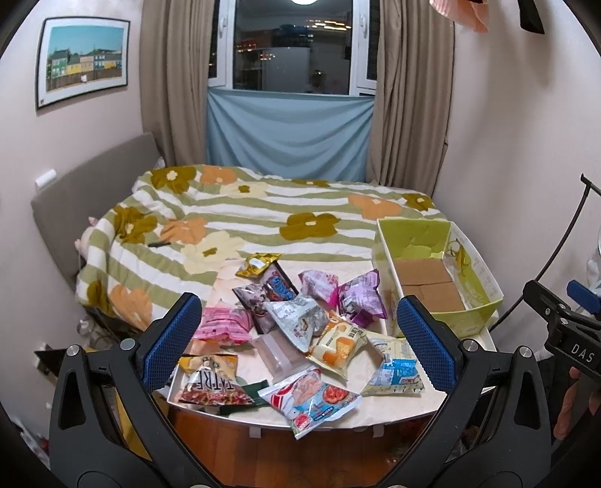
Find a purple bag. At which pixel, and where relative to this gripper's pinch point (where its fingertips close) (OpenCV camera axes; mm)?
(360,298), offset (117, 97, 293)

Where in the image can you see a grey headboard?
(75, 210)

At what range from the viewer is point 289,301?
417 mm

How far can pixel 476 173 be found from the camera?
101.7 cm

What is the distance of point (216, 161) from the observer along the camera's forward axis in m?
1.70

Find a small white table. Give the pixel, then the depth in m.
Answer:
(394,407), 0.288 m

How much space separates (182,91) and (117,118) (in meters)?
0.48

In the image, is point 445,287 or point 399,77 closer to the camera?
point 445,287

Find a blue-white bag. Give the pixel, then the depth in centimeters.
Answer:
[396,369], 30.0 centimeters

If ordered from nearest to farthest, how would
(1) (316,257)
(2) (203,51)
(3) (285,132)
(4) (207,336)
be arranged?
(4) (207,336) < (1) (316,257) < (2) (203,51) < (3) (285,132)

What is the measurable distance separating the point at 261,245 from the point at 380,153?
1.04 m

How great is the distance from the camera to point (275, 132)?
5.214 ft

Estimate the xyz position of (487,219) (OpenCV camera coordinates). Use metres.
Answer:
(1.001, -0.057, 0.938)

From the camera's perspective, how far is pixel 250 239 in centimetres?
97.8

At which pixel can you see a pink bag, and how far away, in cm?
(223,324), 37.2 cm

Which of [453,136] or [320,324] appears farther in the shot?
[453,136]

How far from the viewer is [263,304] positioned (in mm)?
409

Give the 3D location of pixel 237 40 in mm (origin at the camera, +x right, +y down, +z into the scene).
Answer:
(-450, -1375, 1210)

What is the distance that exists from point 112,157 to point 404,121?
6.122ft

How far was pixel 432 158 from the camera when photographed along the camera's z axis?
55.69 inches

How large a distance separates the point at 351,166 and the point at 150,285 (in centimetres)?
153.9

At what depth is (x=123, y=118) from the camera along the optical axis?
1084mm

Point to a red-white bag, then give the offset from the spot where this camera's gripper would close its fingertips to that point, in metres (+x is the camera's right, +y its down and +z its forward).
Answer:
[310,399], offset (0.014, 0.204, 0.131)
